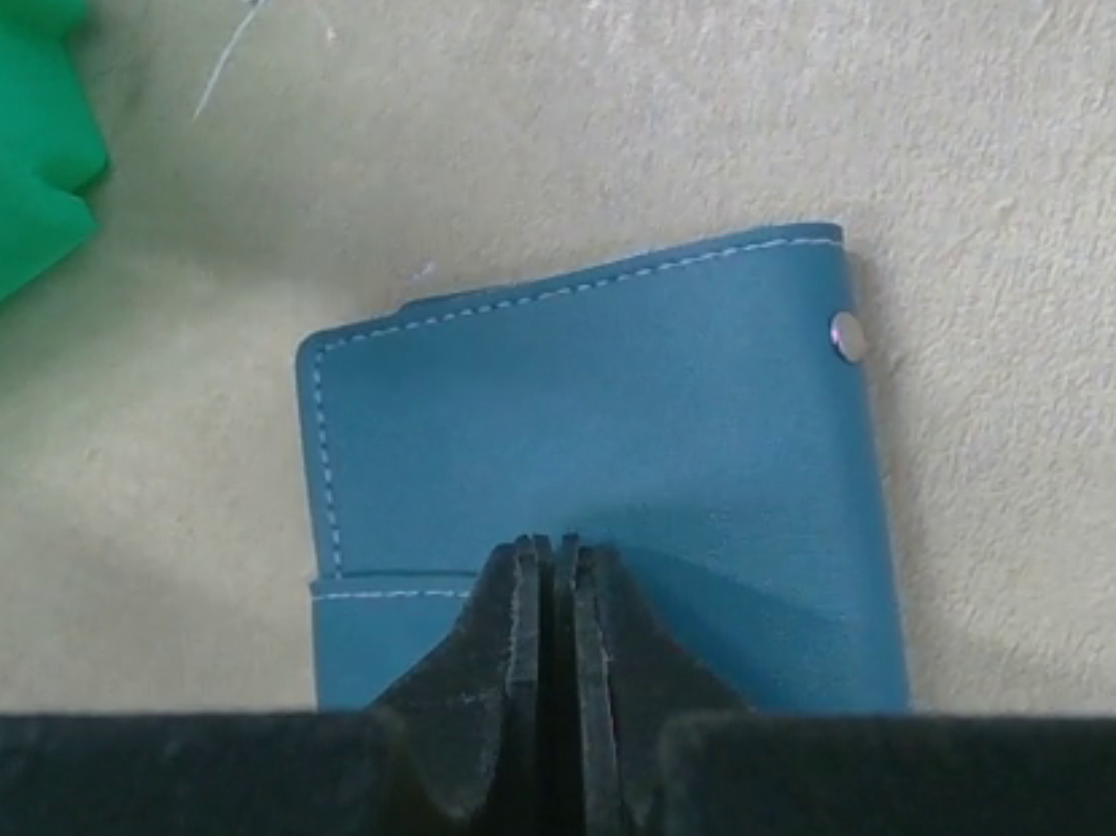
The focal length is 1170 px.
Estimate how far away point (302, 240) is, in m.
0.20
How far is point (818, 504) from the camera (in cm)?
14.5
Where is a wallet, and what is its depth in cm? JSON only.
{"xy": [617, 404], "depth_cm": 15.5}
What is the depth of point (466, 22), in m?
0.19
